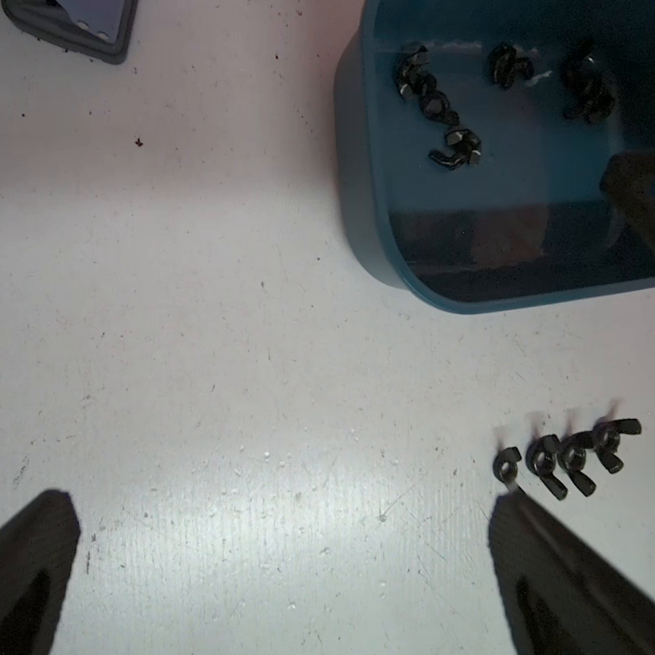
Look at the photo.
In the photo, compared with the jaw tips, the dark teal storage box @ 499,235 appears higher.
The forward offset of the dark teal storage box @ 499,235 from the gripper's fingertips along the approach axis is 21 centimeters.
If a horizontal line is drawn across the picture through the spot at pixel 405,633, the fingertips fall above it.
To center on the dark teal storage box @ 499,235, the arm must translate right.
